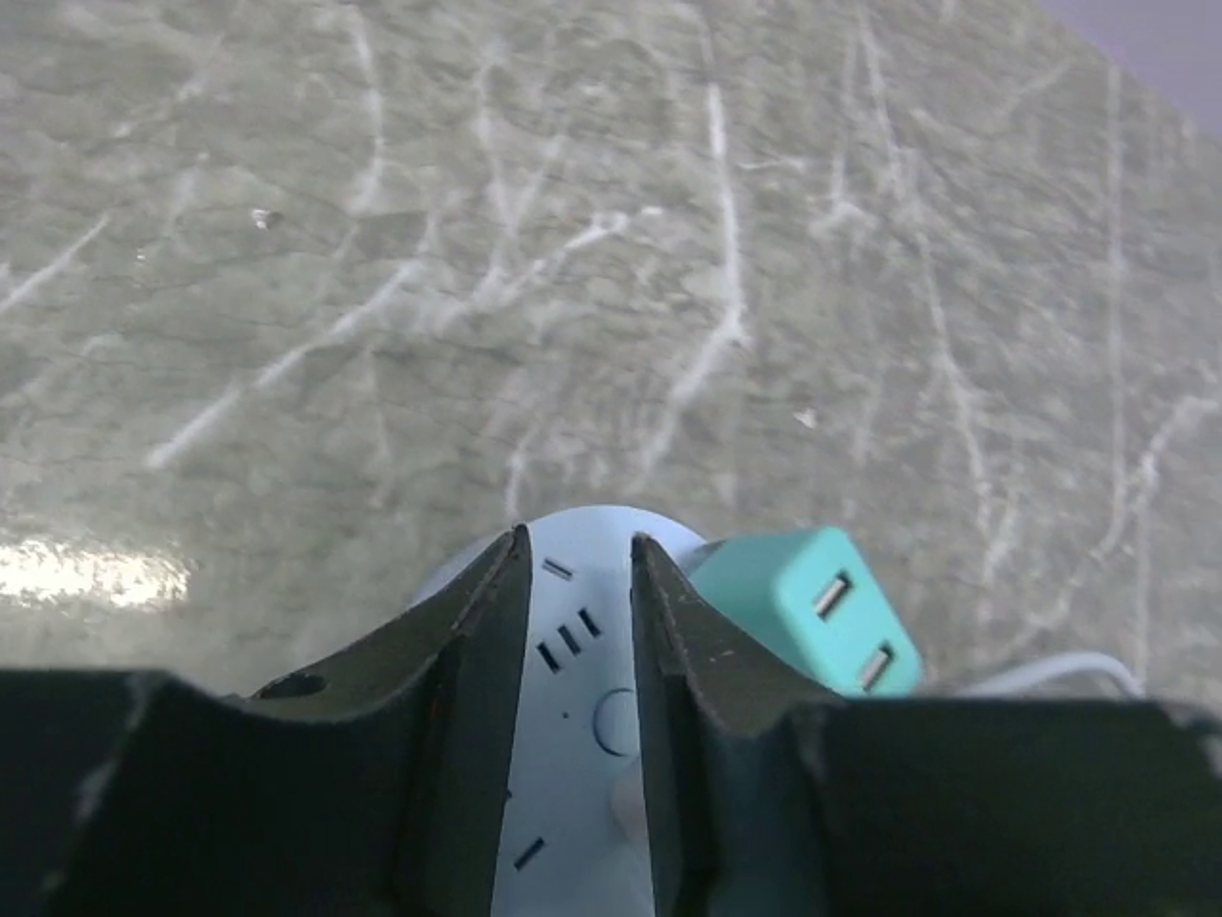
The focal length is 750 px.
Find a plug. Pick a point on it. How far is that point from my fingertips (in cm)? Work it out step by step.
Where the fingertips would meet: at (578, 552), depth: about 14.9 cm
Plug: at (799, 591), depth: about 14.5 cm
Ahead = object depth - fingertip depth = 14.5 - 14.9 = -0.4 cm
Right of the fingertips: about 4.3 cm
Down from the fingertips: about 0.7 cm
Distance = sqrt(ahead^2 + right^2 + down^2) = sqrt((-0.4)^2 + 4.3^2 + 0.7^2) = 4.4 cm
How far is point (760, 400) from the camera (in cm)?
25.2
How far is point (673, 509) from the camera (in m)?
0.225
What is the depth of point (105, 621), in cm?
15.0
